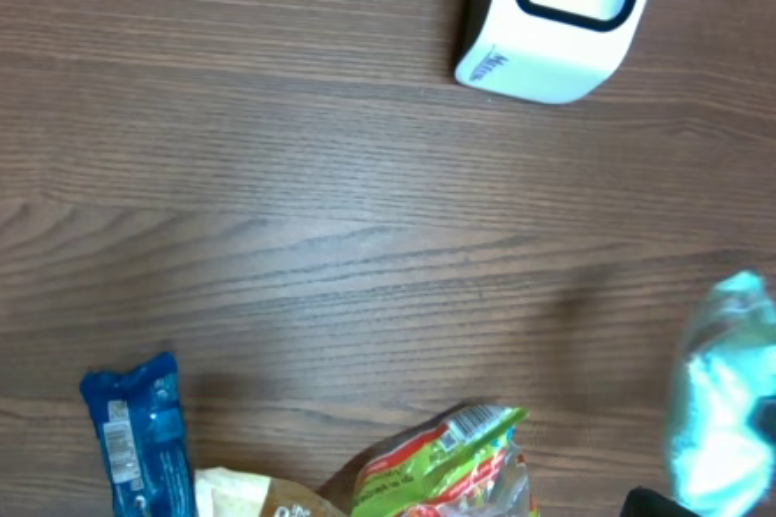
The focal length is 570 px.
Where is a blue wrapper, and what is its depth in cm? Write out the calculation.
Pixel: (131, 398)
Endpoints: (114, 501), (192, 491)
Size in the image = sqrt((192 - 114)^2 + (501 - 491)^2) = 79 px
True size ≈ 4.8 cm
Distance = focal length * true size / size in the image = 570 * 4.8 / 79 = 34.6 cm
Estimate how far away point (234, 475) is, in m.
0.35
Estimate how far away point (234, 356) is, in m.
0.38
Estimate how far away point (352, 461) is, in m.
0.39
